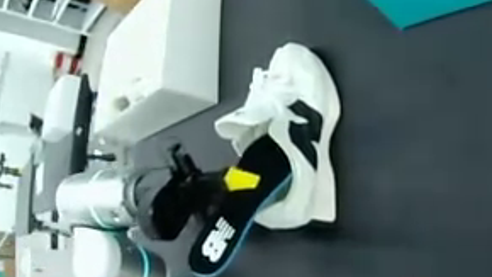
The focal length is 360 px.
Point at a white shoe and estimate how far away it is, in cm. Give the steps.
Pixel: (294, 106)
Endpoints: (258, 68), (325, 222)
Apparent size = √((325 − 258)² + (222 − 68)²) = 168 px
Real size ≈ 24.6 cm
Depth = focal length × real size / apparent size = 360 × 24.6 / 168 = 52.7 cm
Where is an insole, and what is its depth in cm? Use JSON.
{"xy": [260, 177], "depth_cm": 46.2}
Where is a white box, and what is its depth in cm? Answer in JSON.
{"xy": [180, 21], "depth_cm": 69.1}
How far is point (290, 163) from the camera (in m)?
0.477
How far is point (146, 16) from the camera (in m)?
0.827
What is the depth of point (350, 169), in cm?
49.9
